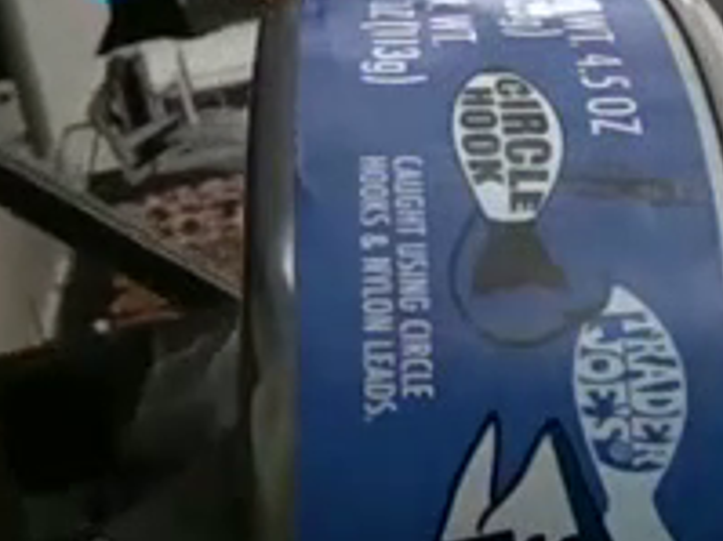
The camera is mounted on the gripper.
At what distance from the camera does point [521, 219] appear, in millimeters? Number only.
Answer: 77
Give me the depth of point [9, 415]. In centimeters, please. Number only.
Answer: 21.9
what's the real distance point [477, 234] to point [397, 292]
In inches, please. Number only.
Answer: 0.3
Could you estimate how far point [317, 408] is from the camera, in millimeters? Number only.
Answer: 72
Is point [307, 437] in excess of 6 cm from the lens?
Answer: yes
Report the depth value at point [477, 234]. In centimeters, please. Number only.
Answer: 7.7
